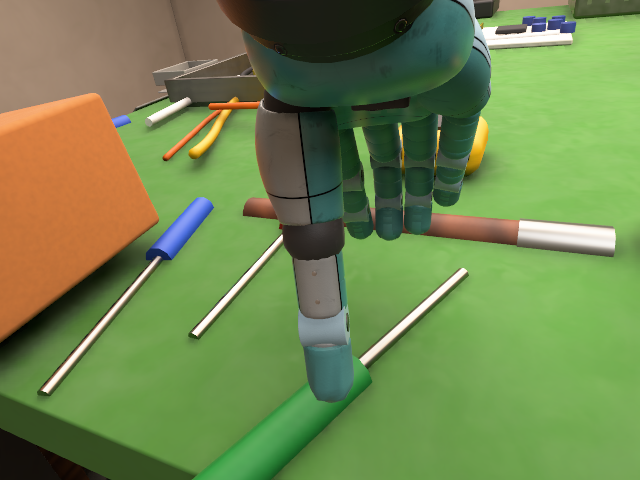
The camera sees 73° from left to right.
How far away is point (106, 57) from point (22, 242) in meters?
3.276

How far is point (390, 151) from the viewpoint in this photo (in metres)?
0.265

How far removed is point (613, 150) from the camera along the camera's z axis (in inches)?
20.25

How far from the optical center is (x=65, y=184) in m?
0.345

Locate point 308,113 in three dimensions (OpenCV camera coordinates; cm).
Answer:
(-0.4, -4.7, 16.0)

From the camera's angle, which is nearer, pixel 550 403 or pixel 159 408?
pixel 550 403

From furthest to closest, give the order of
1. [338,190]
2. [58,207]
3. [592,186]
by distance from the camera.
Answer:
[592,186], [58,207], [338,190]

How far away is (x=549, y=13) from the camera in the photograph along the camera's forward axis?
1641 millimetres

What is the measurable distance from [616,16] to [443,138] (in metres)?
1.596

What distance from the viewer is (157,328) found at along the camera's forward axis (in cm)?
33.5

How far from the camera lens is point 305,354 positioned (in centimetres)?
19.0

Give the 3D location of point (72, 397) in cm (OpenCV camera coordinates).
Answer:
(-16.3, 10.4, 28.5)

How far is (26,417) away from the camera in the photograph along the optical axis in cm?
29.9

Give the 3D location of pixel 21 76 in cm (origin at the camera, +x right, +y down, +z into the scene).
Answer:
(-175.6, -96.2, 255.0)

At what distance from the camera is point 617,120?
59.7cm

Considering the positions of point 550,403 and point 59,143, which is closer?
point 550,403

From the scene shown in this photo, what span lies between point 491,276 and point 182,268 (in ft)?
0.888

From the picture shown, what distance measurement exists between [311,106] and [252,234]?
0.304 m

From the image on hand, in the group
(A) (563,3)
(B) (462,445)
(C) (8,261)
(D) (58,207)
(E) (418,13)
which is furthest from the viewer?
(A) (563,3)

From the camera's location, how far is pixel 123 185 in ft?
1.287

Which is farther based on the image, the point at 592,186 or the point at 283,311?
the point at 592,186

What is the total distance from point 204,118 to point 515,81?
62.1 cm

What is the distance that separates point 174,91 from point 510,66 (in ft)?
2.470
